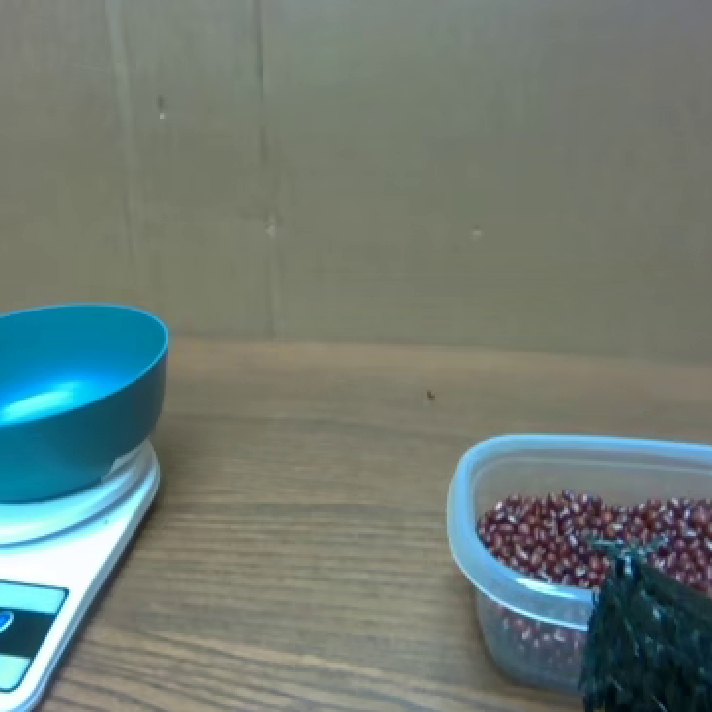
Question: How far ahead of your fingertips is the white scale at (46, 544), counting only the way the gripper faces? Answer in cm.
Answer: 20.2 centimeters

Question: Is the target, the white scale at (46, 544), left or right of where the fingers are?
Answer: Left

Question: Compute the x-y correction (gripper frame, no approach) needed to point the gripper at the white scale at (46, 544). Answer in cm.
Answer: 13.4 centimeters to the left; 17.0 centimeters down

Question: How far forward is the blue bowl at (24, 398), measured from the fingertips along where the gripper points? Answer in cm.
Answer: 32.4 centimeters

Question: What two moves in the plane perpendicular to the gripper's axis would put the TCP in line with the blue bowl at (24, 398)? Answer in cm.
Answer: 18.9 centimeters to the left; 14.5 centimeters down

